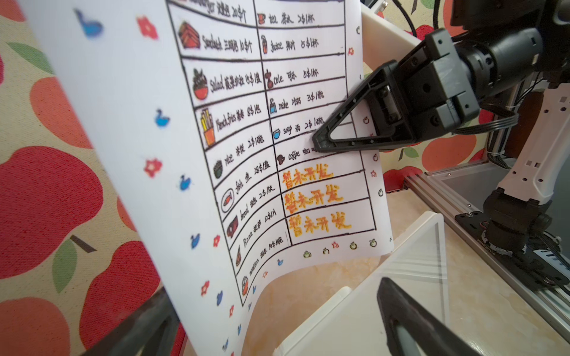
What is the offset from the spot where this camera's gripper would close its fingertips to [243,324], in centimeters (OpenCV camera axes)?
(-2.5, 4.3, 3.7)

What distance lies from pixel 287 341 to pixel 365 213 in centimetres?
12.1

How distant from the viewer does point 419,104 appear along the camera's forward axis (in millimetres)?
150

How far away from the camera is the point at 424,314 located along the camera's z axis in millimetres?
69

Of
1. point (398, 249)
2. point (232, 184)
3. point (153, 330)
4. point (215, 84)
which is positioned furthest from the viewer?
point (398, 249)

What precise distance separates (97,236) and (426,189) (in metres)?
0.871

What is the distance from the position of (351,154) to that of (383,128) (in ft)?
0.106

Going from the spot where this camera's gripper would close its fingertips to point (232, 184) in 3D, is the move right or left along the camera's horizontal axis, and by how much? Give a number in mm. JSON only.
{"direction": "left", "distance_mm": 29}

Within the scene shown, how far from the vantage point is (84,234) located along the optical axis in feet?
1.046

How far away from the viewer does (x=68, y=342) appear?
0.270 meters

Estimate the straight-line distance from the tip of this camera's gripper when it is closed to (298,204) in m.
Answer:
0.092

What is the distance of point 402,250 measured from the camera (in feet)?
0.692

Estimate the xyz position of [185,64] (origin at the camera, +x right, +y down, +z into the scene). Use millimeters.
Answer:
(-36, -39, 76)

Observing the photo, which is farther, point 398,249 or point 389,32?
point 398,249

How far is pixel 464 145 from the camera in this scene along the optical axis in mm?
701

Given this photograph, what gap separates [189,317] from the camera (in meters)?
0.089

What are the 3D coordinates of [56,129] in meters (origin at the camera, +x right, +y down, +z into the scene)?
(-0.358, -0.067, 0.317)

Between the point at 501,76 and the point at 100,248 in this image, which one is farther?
the point at 100,248

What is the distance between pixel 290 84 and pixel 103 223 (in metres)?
0.404

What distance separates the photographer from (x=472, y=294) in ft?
1.343

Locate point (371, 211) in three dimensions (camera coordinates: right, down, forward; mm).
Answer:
(86, 33, 189)

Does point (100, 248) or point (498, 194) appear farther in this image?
point (498, 194)

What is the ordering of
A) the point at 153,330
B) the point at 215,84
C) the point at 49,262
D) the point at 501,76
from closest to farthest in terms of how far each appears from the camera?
1. the point at 153,330
2. the point at 215,84
3. the point at 501,76
4. the point at 49,262

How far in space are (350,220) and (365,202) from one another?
0.022 meters

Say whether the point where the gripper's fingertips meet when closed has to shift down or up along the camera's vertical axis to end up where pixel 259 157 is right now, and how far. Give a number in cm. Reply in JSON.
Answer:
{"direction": "up", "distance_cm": 6.2}

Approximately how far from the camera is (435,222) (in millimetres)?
222

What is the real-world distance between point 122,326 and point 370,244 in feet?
0.621
